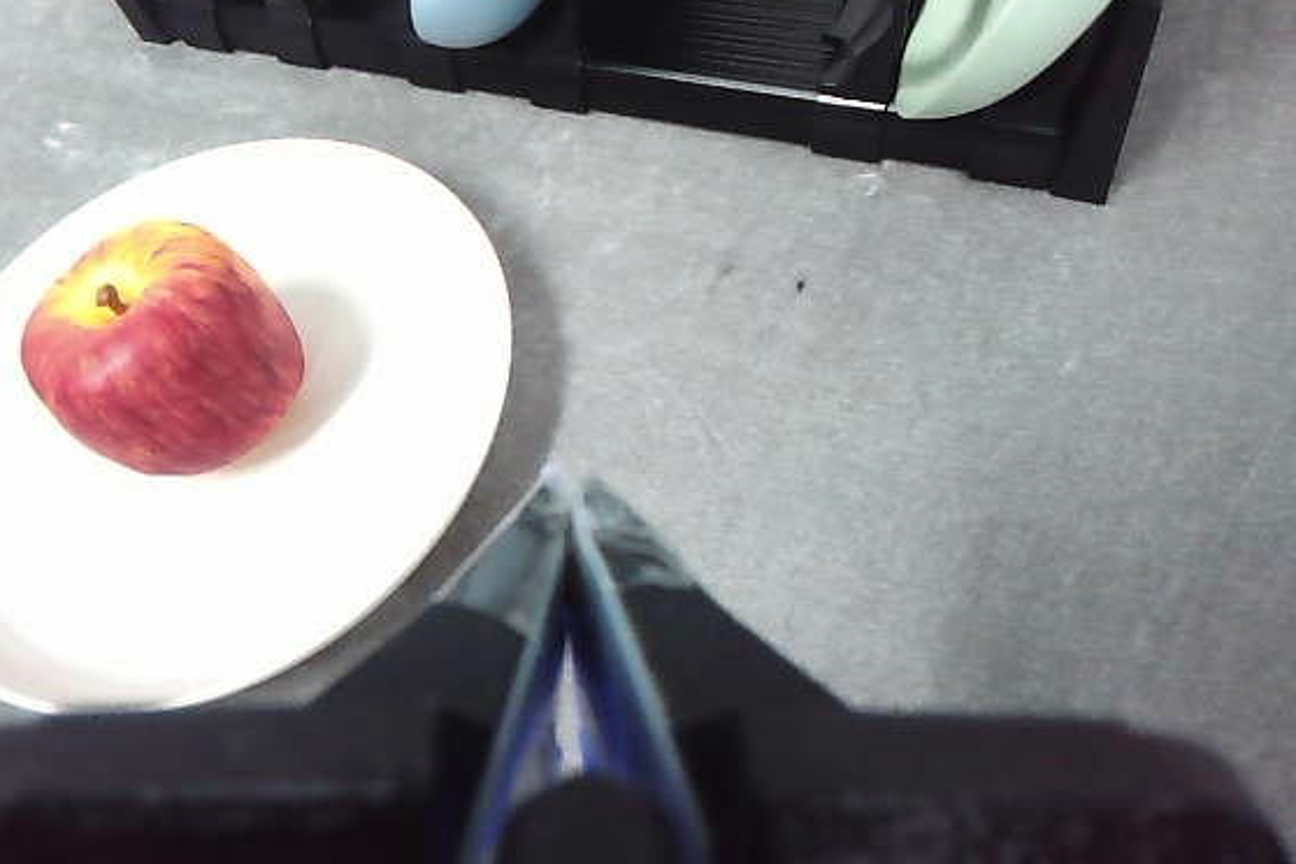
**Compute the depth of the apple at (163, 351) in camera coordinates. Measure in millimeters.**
281 mm

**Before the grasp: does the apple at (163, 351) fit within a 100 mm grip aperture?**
Yes

